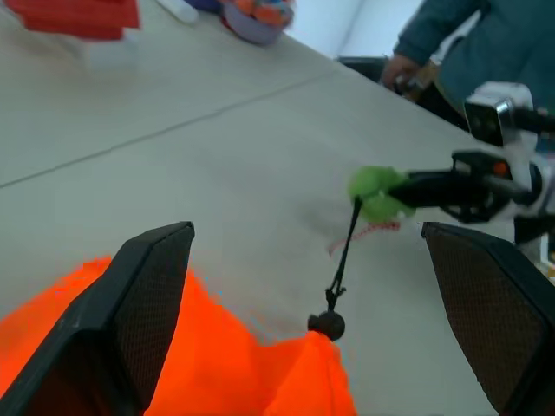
How much farther away does the surface at <449, 47> sit than the surface at <507, 125> (mm)?
Answer:
610 mm
quick q: the orange fabric at <234, 378> farther from cam than the surface at <404, 72>? Answer yes or no.
Answer:
No
Tell me the distance from the viewpoint to the surface at <101, 287>. (in mm)
Answer:
63 mm
Checking: how far is the surface at <16, 316> from my camera right now (mm)?
Answer:
161 mm
How far is the surface at <164, 243> from where the picture was taken (mm)?
Answer:
80 mm
